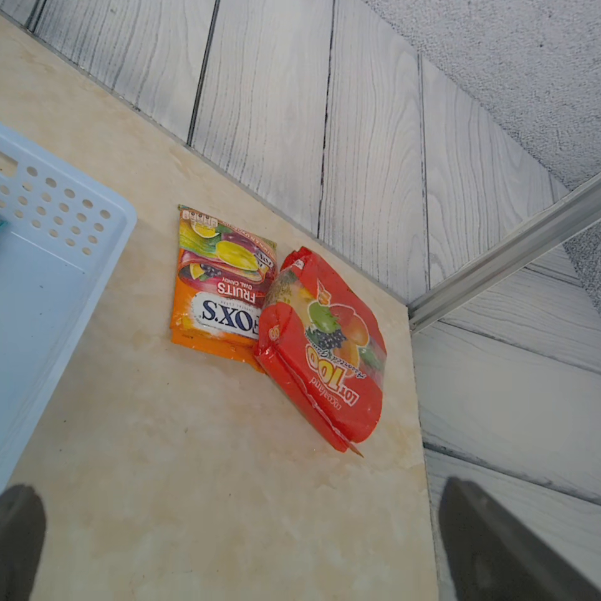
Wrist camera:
does the red bag seen at 325,351 fall within 40 cm of gripper tips
Reply YES or NO.

YES.

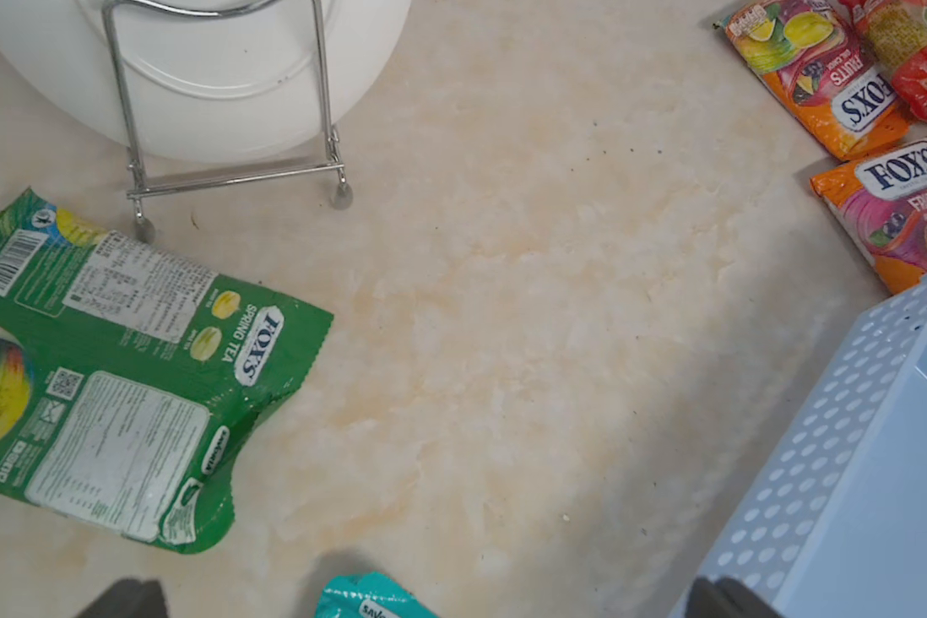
does the crumpled green bag seen at 122,350 fall within 40 cm of gripper tips
Reply YES or NO.

YES.

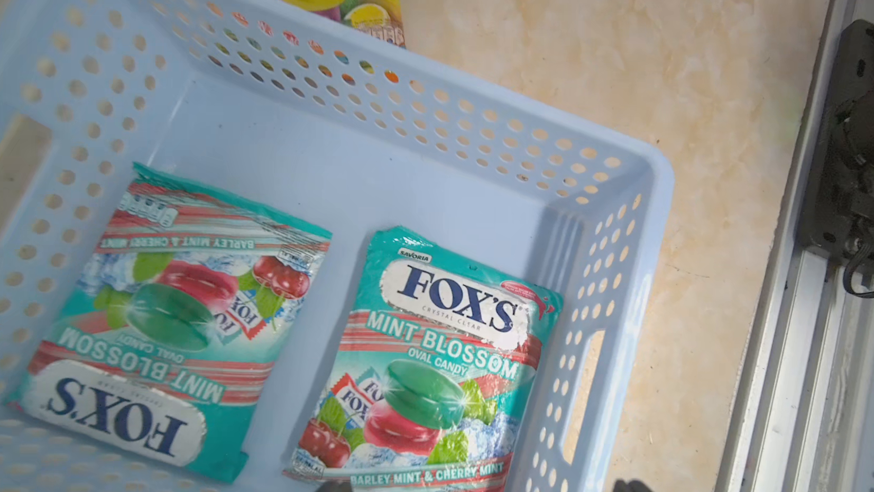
does the metal rail seen at 809,337 fall within 20 cm of gripper tips
Reply YES or NO.

NO.

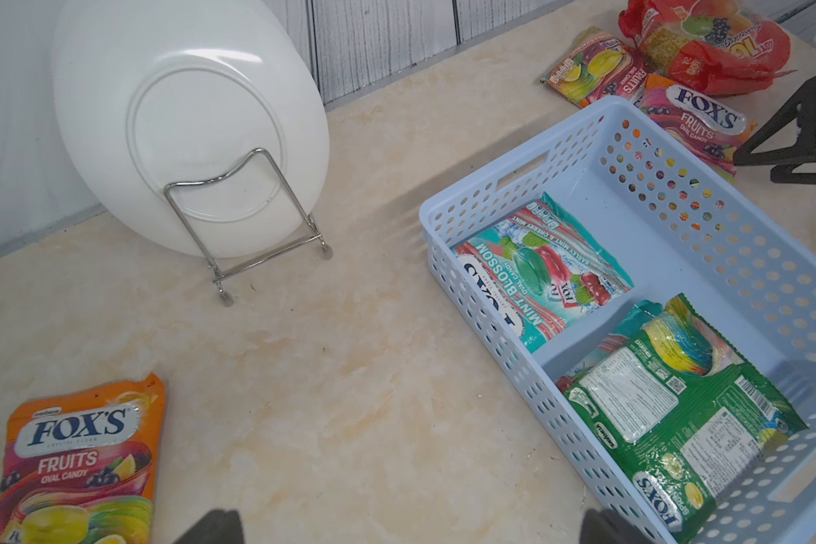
does the orange bag seen at 75,487 fall within 20 cm of gripper tips
Reply YES or NO.

NO.

